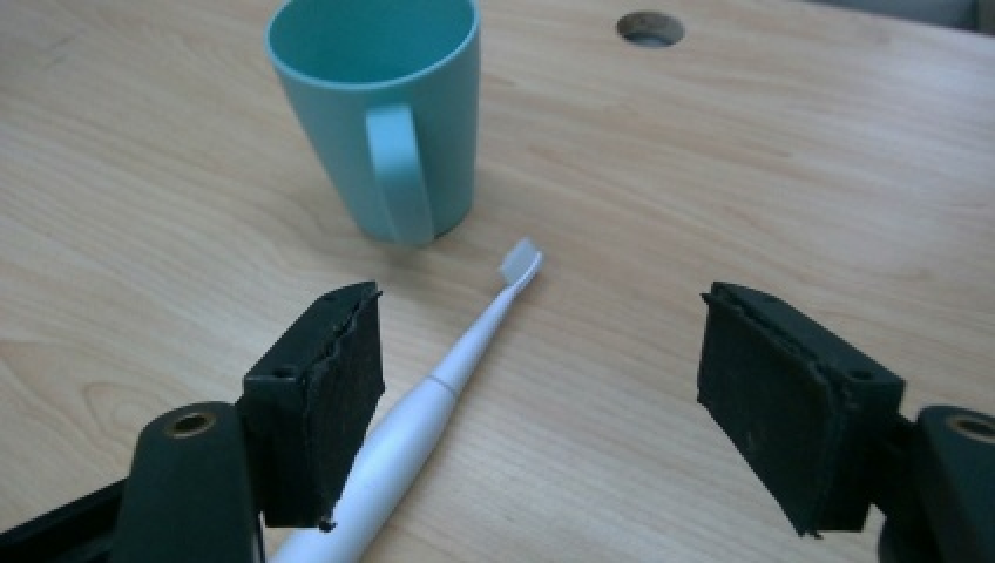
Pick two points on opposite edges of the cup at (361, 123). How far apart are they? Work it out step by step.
Real span ≈ 7.1 cm
Edges: (301, 123), (475, 123)
Apparent span = 475 − 301 = 174 px
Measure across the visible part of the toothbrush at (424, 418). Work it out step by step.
Real span ≈ 2.1 cm
Edges: (400, 400), (443, 433)
Apparent span = √((443 − 400)² + (433 − 400)²) = 54 px
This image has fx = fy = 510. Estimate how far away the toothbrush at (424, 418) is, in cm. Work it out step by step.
Depth = focal length × real span / apparent span = 510 × 2.1 / 54 = 19.8 cm
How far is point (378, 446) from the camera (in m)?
0.188
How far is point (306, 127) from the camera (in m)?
0.207
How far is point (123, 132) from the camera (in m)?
0.322
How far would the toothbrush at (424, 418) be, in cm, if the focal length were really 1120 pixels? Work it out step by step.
Depth = focal length × real span / apparent span = 1120 × 2.1 / 54 = 43.6 cm
